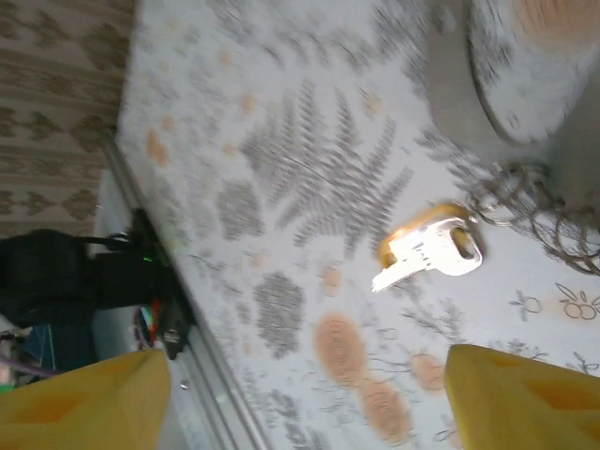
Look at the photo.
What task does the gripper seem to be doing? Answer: It seems to be reaching toward a key on a table, perhaps to pick it up.
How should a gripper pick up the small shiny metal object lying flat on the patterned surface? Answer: Pinch it gently by its wide head.
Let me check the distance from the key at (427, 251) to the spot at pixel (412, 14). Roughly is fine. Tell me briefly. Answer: Just about 11 cm.
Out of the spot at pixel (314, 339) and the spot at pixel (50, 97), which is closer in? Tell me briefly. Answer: Closer: the spot at pixel (314, 339)
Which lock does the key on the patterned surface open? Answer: The photo can't show which lock it opens.
